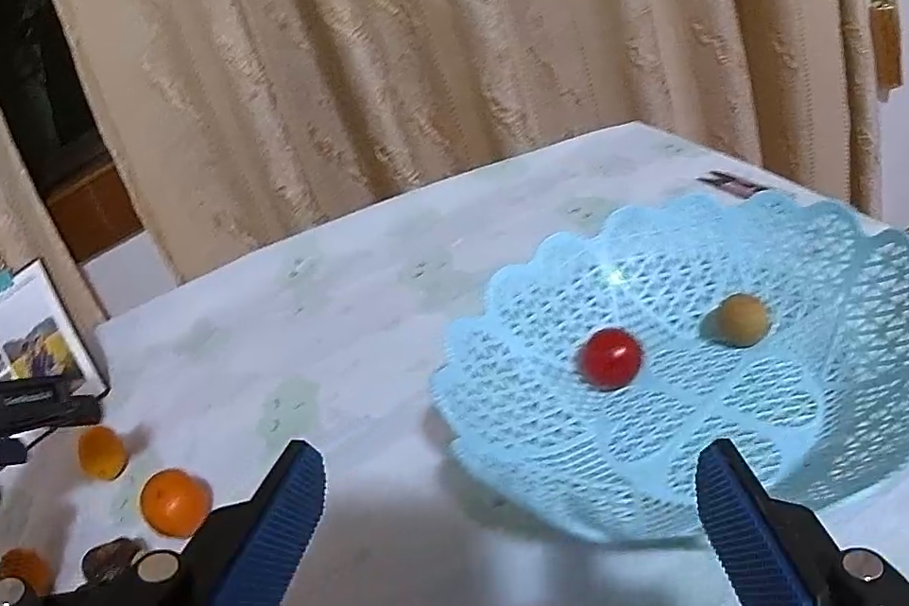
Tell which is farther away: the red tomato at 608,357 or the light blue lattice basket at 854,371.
The red tomato
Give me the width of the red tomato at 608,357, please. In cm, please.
3.0 cm
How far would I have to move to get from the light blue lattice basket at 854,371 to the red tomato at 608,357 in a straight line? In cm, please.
11.5 cm
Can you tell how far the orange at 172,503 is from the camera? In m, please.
0.253 m
